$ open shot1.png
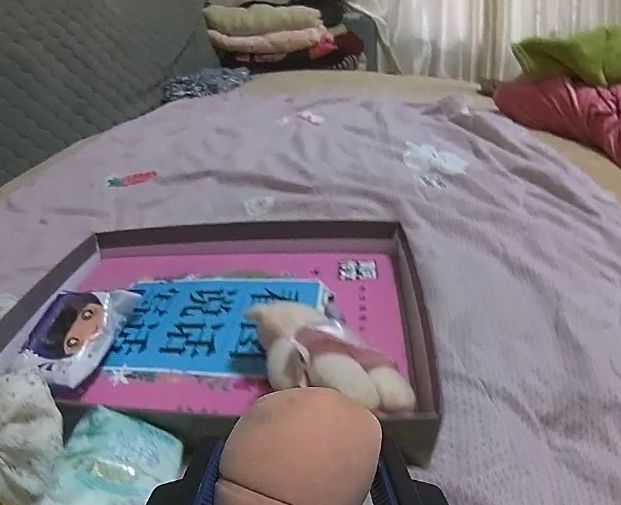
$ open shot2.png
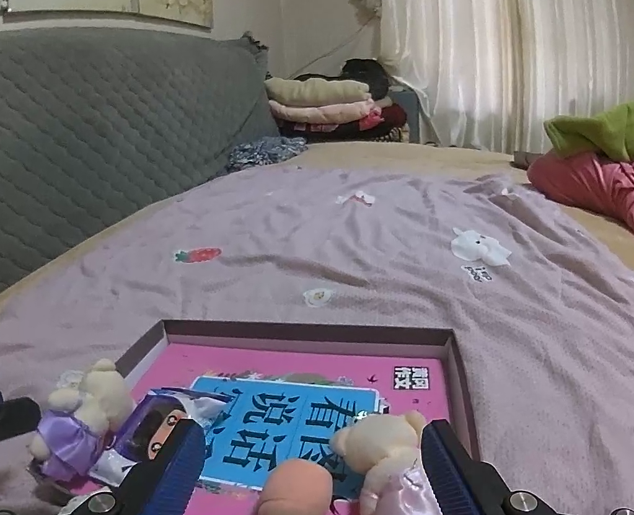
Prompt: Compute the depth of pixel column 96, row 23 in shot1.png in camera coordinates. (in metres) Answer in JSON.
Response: {"result_m": 0.976}

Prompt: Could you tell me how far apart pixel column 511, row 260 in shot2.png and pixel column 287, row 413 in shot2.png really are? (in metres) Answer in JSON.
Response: {"result_m": 0.382}

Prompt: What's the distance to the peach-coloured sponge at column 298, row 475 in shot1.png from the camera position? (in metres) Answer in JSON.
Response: {"result_m": 0.085}

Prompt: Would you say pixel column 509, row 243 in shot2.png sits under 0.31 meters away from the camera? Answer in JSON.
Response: {"result": false}

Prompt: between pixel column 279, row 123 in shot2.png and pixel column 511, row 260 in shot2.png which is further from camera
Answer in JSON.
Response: {"result": "pixel column 279, row 123 in shot2.png"}

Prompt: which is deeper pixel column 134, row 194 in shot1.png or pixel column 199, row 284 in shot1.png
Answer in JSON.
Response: {"result": "pixel column 134, row 194 in shot1.png"}

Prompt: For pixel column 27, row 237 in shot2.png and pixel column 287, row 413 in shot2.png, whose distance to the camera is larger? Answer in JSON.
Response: {"result": "pixel column 27, row 237 in shot2.png"}

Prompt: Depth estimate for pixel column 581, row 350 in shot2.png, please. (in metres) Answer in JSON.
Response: {"result_m": 0.306}

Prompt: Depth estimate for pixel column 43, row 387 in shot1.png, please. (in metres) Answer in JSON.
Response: {"result_m": 0.163}

